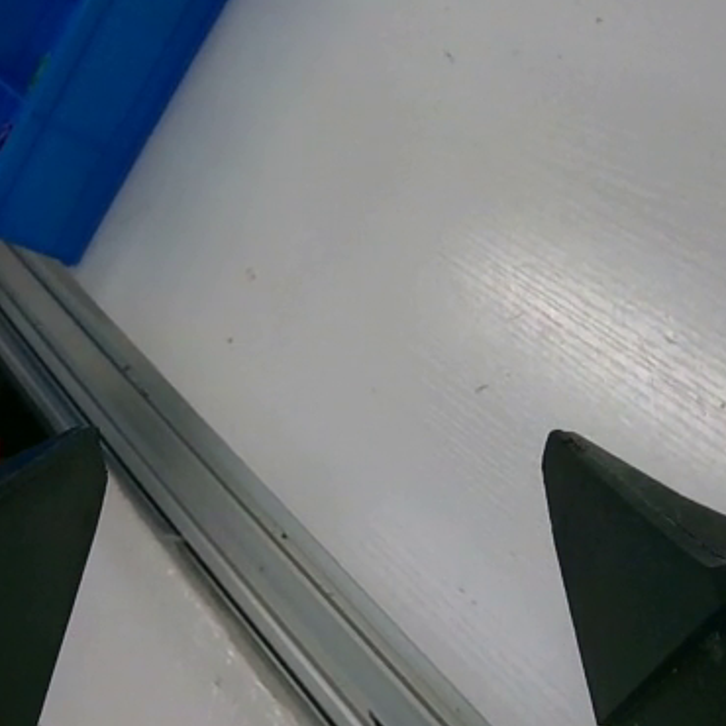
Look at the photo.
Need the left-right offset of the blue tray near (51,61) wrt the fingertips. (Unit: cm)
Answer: Left by 17.7 cm
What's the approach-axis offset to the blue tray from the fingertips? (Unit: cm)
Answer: Around 34.7 cm
